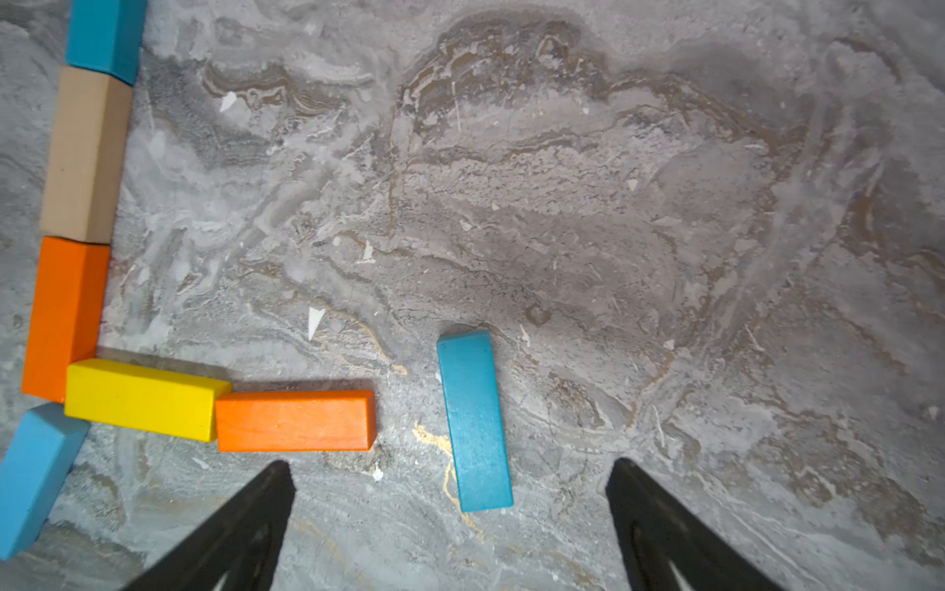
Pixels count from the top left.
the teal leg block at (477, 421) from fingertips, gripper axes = right by 0.012 m, then down by 0.051 m, then forward by 0.069 m
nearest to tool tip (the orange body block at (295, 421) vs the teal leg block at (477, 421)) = teal leg block
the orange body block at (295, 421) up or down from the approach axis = down
